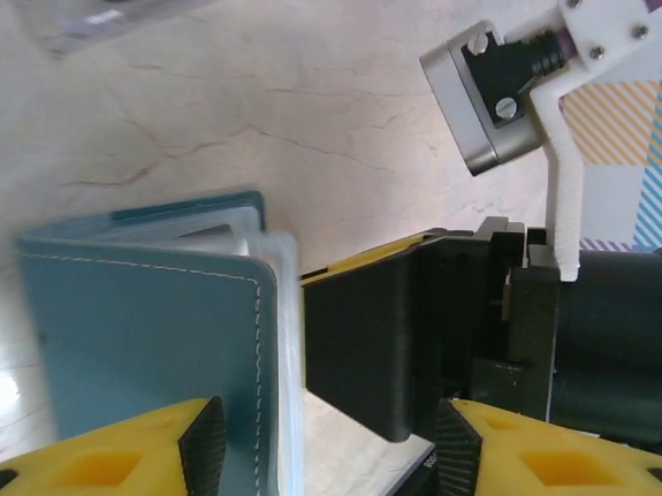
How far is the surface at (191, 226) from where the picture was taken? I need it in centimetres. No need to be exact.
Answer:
15
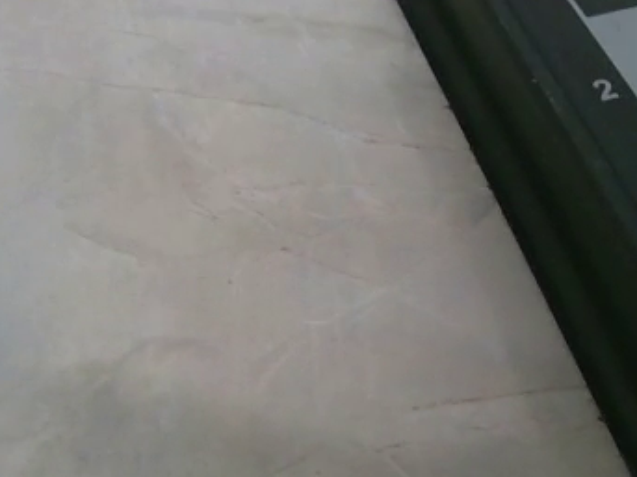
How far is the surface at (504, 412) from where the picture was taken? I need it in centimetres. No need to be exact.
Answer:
14
